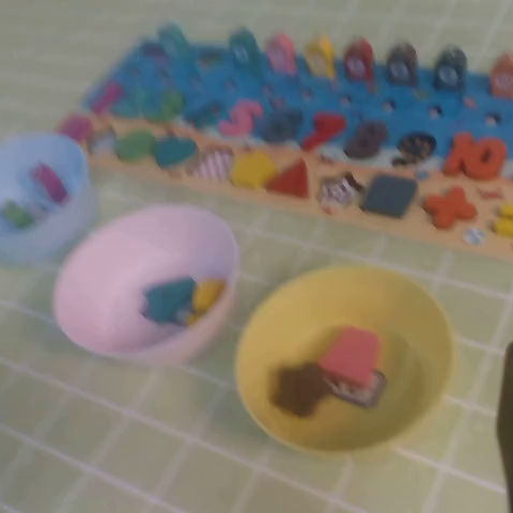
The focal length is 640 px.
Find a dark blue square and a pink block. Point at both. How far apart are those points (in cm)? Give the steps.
Dark blue square: at (390, 192), depth ≈ 46.9 cm
Pink block: at (350, 360), depth ≈ 38.6 cm
Offset in the image plane ≈ 11.6 cm
Depth offset = 46.9 − 38.6 = 8.3 cm
Distance = √(offset in the image plane² + depth offset²) = √(11.6² + 8.3²) = 14.3 cm
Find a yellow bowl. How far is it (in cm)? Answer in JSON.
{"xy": [293, 326], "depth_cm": 40.7}
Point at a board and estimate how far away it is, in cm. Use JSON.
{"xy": [466, 168], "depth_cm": 46.6}
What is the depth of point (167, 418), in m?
0.403
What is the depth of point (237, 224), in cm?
49.1
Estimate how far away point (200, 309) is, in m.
0.420
